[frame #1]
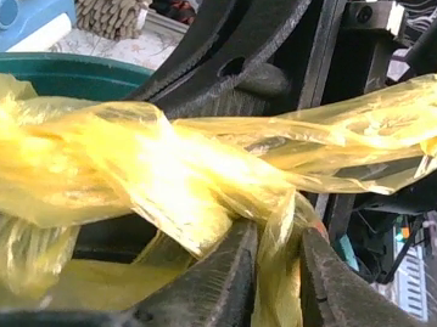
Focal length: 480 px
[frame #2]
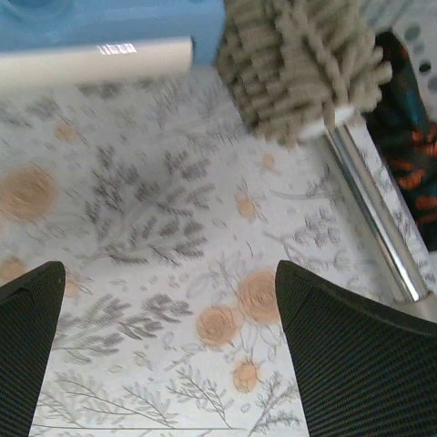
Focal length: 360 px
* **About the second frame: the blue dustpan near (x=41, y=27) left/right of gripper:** left
